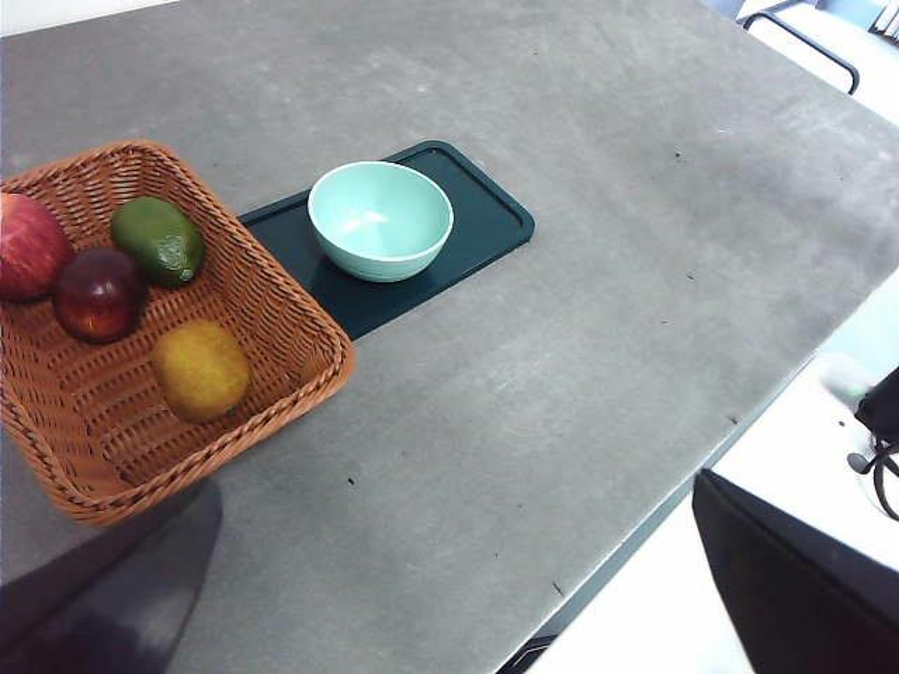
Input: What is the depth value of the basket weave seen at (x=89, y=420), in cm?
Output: 43.3 cm
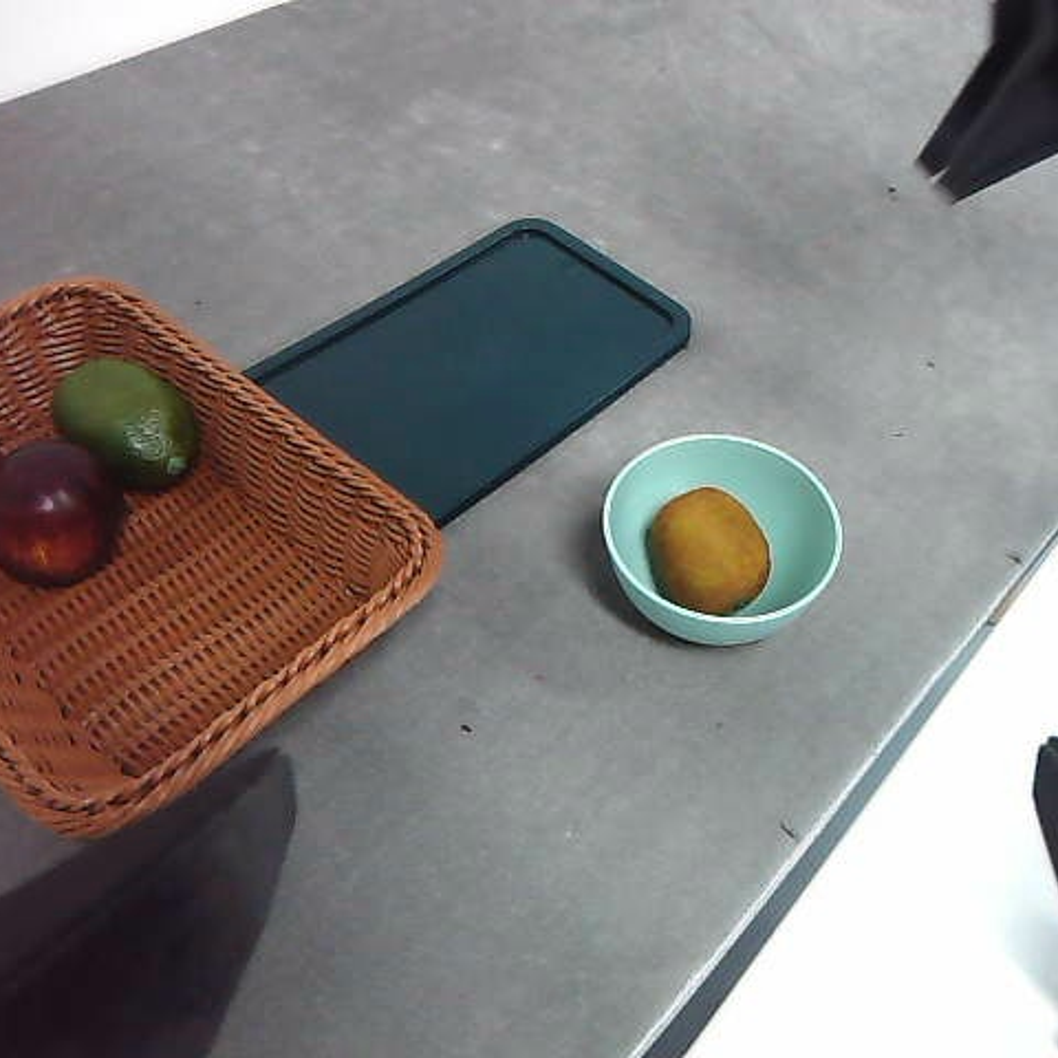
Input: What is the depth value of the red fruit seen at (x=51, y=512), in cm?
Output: 45.5 cm
